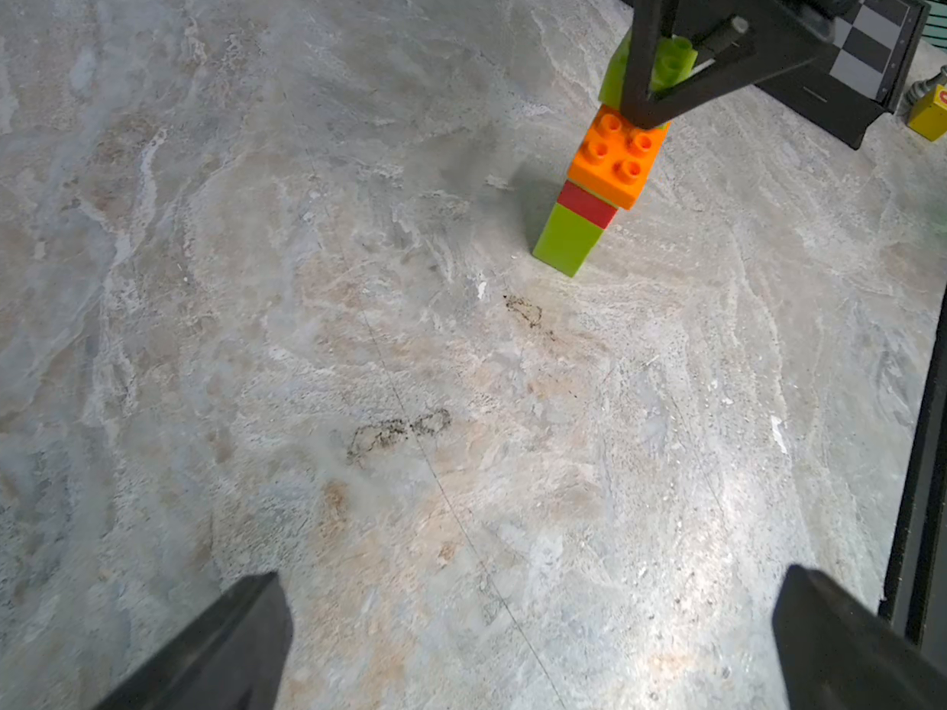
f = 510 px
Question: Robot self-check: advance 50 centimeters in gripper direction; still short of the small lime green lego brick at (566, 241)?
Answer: no

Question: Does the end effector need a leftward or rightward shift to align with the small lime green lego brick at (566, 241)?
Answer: For the small lime green lego brick at (566, 241), it's right.

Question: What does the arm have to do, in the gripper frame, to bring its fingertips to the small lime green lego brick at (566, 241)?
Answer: The hand-frame displacement from the fingertips to the small lime green lego brick at (566, 241) is 2.3 centimeters to the right, 2.3 centimeters down and 23.2 centimeters forward.

